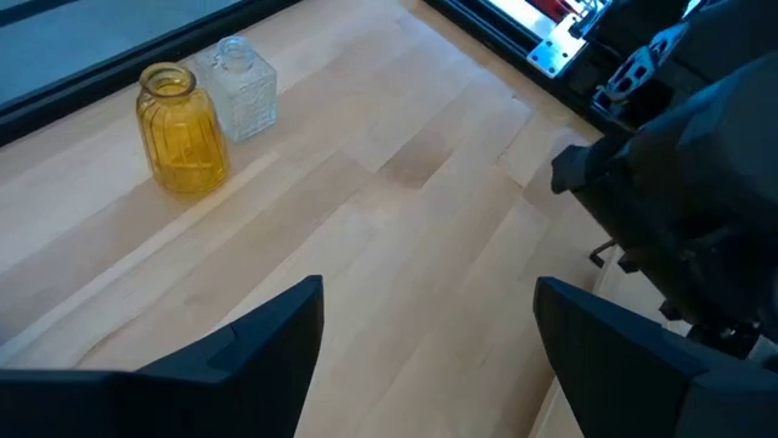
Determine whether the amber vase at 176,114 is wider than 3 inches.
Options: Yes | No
No
